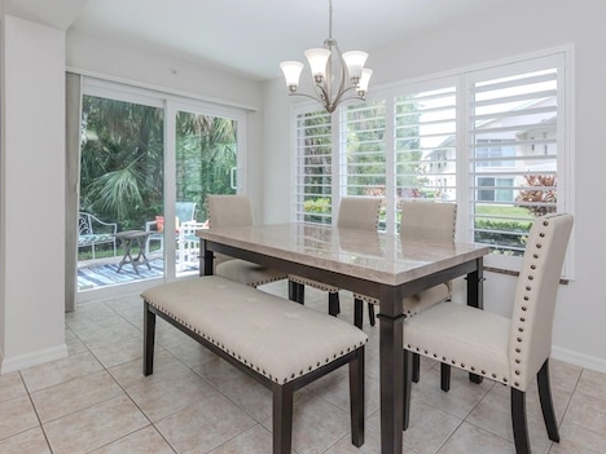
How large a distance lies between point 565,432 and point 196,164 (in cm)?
396

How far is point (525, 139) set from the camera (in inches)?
95.1

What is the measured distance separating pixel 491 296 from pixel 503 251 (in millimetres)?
354

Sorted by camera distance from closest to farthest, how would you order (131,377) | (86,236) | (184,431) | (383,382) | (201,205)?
(383,382)
(184,431)
(131,377)
(86,236)
(201,205)

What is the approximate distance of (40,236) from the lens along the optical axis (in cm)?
252

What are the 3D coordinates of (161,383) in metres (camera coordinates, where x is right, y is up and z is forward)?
(-0.78, -0.88, 2.23)

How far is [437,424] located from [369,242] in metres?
0.98

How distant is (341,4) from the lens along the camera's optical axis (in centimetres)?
266

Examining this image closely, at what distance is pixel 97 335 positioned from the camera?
2.98m

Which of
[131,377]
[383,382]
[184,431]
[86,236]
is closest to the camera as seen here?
[383,382]

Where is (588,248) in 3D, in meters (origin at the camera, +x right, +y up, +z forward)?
(1.76, -0.14, 2.19)

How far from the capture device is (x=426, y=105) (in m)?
2.98

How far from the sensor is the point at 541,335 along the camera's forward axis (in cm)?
137

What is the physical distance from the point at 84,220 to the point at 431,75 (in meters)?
3.26

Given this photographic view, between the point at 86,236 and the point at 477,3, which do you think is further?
the point at 86,236

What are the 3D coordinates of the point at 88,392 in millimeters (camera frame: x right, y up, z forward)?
(-1116, -880, 2157)

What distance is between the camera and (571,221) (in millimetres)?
1384

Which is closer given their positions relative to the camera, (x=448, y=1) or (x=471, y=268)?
(x=471, y=268)

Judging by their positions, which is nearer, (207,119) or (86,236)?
(86,236)

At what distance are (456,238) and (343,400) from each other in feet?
4.86

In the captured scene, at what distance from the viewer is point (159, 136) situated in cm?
411

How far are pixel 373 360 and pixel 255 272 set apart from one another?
105 cm

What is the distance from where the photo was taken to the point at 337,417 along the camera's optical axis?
183 cm
